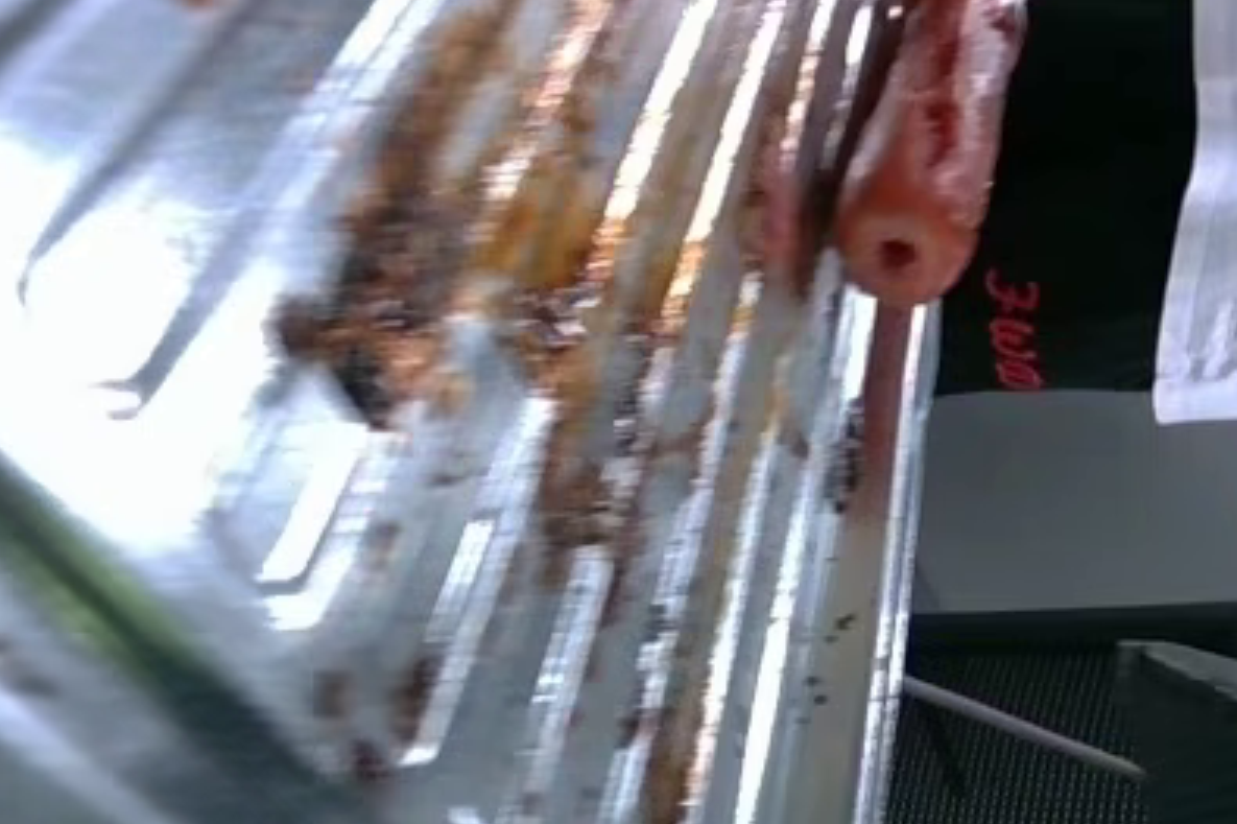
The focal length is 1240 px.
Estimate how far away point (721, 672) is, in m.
0.145
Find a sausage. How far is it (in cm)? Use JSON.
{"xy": [919, 177], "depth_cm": 16.9}
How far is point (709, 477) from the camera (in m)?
0.146
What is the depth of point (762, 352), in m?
0.160
